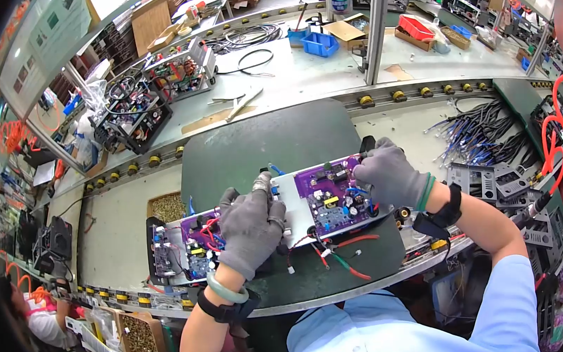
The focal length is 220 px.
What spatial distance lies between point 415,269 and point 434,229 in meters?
0.202

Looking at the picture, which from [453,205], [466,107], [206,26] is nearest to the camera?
[453,205]

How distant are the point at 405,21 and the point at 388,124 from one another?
675mm

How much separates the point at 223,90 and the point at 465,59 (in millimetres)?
1287

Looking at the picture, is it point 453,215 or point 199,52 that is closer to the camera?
point 453,215

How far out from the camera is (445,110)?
682mm

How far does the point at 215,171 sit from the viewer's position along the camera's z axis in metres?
0.663

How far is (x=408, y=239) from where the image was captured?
516 millimetres

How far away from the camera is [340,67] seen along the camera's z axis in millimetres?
779

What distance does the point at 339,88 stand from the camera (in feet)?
2.393

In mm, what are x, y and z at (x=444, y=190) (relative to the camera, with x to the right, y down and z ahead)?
(241, 25, 252)

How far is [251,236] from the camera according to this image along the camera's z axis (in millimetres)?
295

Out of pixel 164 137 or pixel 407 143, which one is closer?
pixel 407 143

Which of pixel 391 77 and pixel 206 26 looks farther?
pixel 206 26

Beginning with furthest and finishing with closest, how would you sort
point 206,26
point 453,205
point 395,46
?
1. point 206,26
2. point 395,46
3. point 453,205

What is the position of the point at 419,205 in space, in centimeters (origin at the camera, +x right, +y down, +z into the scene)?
(20.5, 4.7, 26.9)

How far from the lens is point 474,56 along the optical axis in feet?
2.370

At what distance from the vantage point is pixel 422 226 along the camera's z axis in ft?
0.954

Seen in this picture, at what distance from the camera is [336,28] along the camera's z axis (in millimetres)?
828

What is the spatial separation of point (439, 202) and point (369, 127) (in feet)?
1.715

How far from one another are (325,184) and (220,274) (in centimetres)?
25.2

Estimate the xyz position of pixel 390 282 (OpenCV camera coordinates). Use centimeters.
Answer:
(25.6, 26.1, 42.2)

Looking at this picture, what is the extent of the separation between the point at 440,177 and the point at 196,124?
0.908m
